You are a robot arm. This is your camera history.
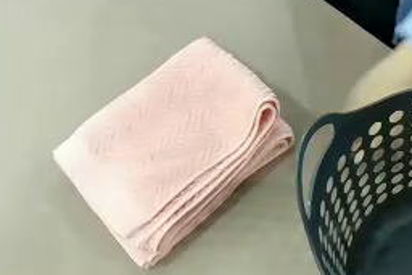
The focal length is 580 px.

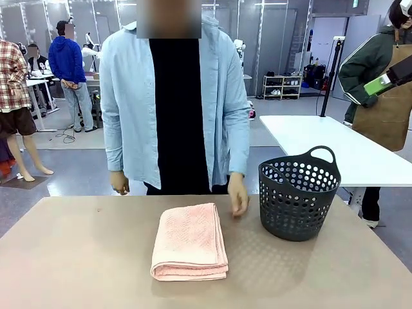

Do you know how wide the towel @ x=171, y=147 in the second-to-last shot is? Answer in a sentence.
The real-world width of the towel @ x=171, y=147 in the second-to-last shot is close to 10 inches.

